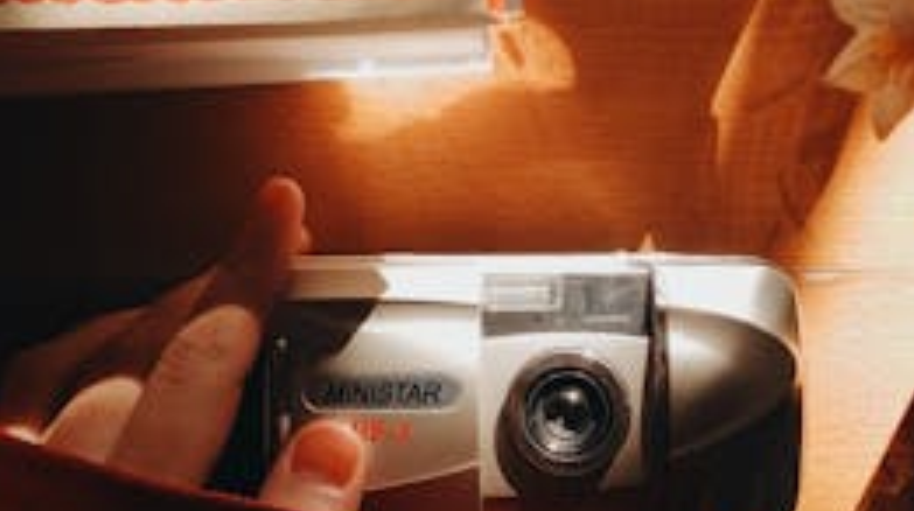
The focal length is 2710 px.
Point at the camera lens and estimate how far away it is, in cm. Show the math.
Pixel: (565, 418)
Edges: (541, 474), (593, 358)
Apparent size = √((593 - 541)² + (474 - 358)²) = 127 px
Actual size ≈ 2.7 cm
Distance = focal length · actual size / apparent size = 2710 · 2.7 / 127 = 57.6 cm
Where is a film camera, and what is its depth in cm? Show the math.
Pixel: (548, 393)
Edges: (260, 365), (800, 414)
Apparent size = √((800 - 260)² + (414 - 365)²) = 542 px
Actual size ≈ 11.4 cm
Distance = focal length · actual size / apparent size = 2710 · 11.4 / 542 = 57.0 cm
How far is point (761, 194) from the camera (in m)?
0.611
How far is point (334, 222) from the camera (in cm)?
61.0
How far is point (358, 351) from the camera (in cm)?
57.3
